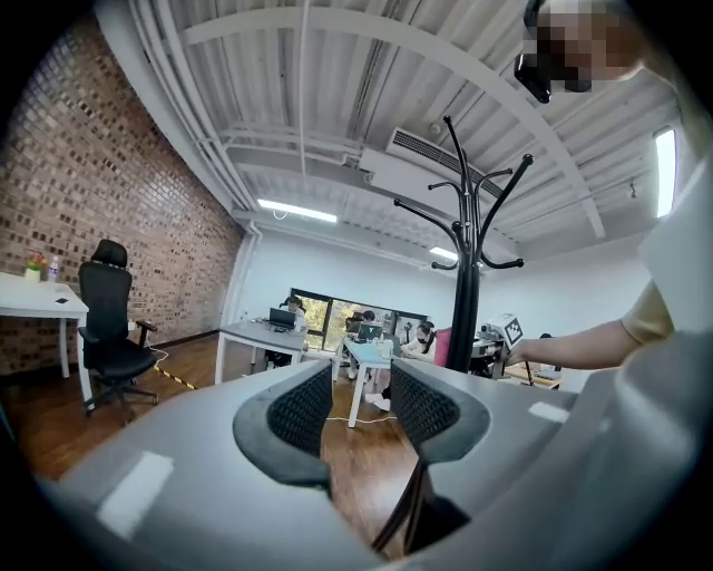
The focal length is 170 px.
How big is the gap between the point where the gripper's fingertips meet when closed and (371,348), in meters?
2.008

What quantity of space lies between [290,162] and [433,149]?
67.57 inches

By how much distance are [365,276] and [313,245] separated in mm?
1424

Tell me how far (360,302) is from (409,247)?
5.678 ft

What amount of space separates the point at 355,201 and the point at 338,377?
303.9 cm

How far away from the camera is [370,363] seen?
147.8 cm

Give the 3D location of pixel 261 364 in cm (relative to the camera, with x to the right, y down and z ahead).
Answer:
(-153.6, 130.8, 227.8)

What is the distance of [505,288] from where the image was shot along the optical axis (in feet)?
10.033

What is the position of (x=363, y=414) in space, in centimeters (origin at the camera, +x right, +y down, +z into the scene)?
(5.4, 151.6, 162.3)

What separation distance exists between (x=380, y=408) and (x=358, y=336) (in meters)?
1.006

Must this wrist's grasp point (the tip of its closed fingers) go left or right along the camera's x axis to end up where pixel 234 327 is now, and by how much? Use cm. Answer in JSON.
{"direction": "left", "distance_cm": 125.4}

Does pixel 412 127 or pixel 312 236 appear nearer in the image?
pixel 412 127

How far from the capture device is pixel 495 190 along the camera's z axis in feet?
4.677

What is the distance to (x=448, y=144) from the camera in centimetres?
136.5

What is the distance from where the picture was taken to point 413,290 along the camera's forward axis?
4.312 m

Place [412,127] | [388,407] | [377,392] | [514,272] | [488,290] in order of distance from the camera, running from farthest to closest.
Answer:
[488,290], [514,272], [377,392], [388,407], [412,127]

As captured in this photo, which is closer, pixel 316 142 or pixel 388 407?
pixel 316 142

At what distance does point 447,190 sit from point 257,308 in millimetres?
3965

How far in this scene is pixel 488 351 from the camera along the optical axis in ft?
1.044

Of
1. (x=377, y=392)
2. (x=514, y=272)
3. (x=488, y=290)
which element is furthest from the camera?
(x=488, y=290)

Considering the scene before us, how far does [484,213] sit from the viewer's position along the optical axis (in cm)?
222.1

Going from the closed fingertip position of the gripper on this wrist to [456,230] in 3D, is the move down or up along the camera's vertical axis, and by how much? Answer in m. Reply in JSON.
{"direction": "up", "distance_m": 0.144}

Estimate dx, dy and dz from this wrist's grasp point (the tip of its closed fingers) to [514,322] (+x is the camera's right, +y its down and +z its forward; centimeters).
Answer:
(37.4, 5.0, 21.2)

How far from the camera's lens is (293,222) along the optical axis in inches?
117.64

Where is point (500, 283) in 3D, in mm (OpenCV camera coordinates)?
(3240, 63, 3189)

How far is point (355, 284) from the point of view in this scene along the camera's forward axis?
3.959m
